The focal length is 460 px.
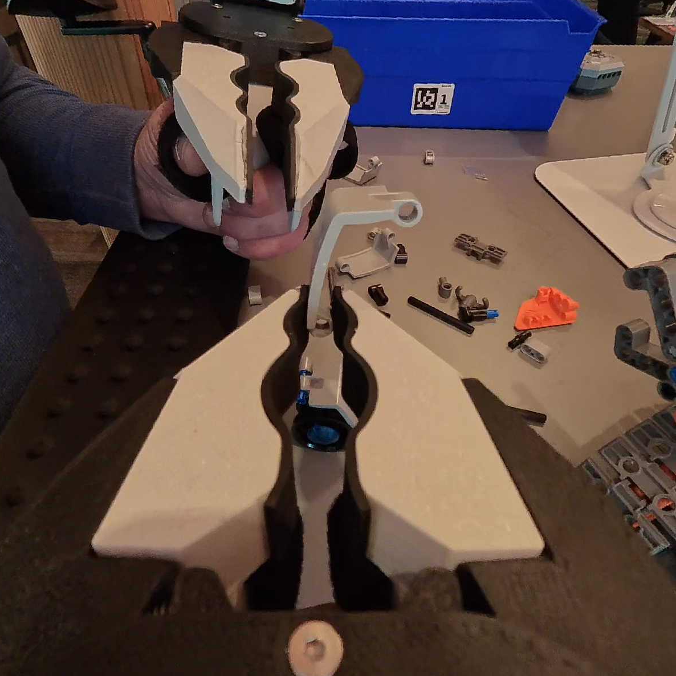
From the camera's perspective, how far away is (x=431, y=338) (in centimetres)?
28.7

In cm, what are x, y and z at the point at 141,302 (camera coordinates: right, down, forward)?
(-11.9, -2.1, 27.1)

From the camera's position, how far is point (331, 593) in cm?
18.7

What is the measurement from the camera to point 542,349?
27.3 cm

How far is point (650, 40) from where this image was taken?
240.9cm

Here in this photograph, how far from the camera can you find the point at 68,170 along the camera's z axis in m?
0.286

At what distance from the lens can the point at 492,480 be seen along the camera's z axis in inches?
2.93

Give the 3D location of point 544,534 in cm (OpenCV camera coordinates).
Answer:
(2.9, 2.8, 6.7)

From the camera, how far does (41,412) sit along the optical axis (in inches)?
8.57

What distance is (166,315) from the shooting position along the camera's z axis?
264 mm

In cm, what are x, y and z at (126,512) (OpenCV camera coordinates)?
(-3.1, 2.6, 6.7)

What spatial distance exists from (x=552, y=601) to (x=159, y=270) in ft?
0.924

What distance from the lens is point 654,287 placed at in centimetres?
14.8
